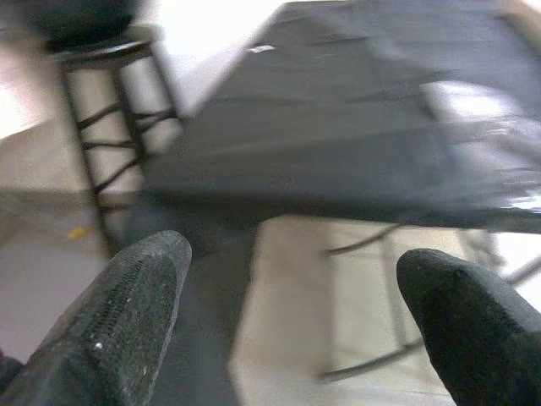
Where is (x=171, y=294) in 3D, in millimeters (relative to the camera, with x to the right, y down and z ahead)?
(-25, 23, 85)

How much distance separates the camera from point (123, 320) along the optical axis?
0.063 metres

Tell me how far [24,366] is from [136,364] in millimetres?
18

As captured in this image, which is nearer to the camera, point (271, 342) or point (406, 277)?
point (406, 277)

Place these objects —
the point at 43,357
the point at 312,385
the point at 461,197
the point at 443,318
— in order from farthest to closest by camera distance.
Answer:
the point at 312,385 → the point at 461,197 → the point at 443,318 → the point at 43,357

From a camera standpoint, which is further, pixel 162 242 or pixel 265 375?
pixel 265 375

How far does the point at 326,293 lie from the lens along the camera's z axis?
928mm

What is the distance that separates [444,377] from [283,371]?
817 millimetres

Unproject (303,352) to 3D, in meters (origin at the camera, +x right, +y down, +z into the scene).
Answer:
(0.072, 0.366, 0.839)

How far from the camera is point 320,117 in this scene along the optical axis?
0.322 meters

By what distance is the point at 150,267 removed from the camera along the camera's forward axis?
0.076 m

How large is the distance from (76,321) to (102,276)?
0.014 metres

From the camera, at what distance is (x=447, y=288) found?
78 millimetres

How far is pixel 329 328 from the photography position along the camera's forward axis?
34.31 inches

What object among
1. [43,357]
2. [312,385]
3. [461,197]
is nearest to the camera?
[43,357]

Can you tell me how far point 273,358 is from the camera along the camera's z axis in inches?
32.71

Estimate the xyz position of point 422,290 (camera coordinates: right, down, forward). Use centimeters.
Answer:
(3.8, 2.3, 8.7)

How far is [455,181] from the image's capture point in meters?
0.231

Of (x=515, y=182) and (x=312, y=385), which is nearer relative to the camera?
(x=515, y=182)

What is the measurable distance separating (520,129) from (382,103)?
0.375ft

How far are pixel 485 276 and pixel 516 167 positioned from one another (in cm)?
21.1

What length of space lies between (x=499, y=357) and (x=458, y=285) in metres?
0.016

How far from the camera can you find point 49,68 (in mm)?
811
